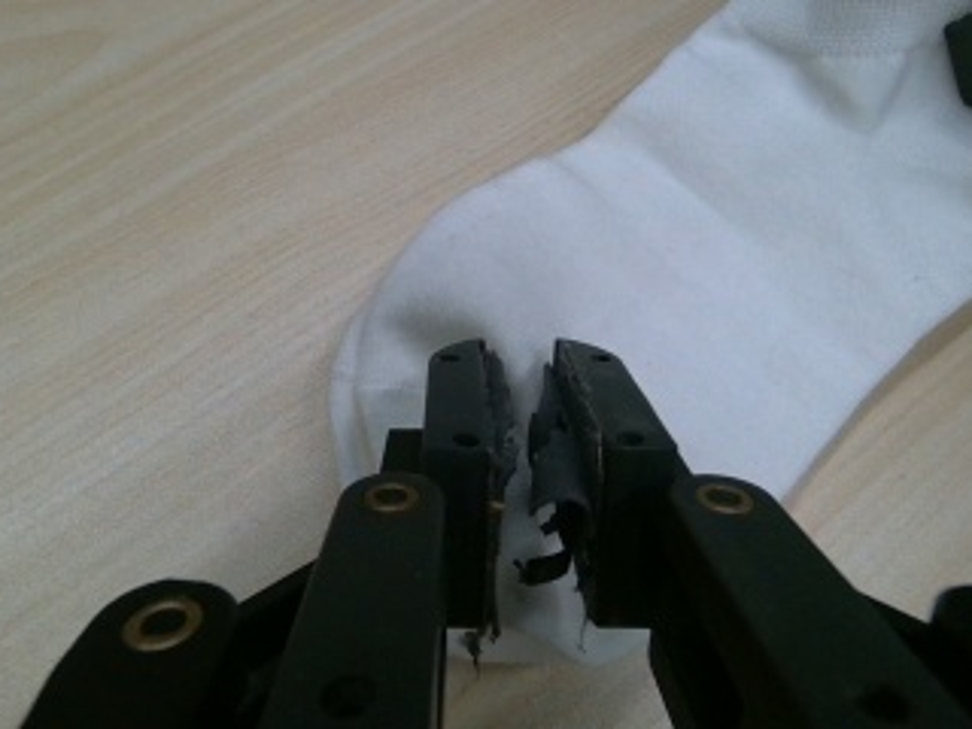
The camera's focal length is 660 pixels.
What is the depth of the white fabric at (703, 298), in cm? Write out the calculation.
True span ≈ 7.9 cm
Edge pixels: (588, 139), (816, 454)
Span in the image = sqrt((816 - 588)^2 + (454 - 139)^2) = 389 px
Distance = focal length * true span / span in the image = 660 * 7.9 / 389 = 13.4 cm
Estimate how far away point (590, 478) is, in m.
0.078
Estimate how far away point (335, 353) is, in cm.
13.1
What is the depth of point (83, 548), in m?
0.112
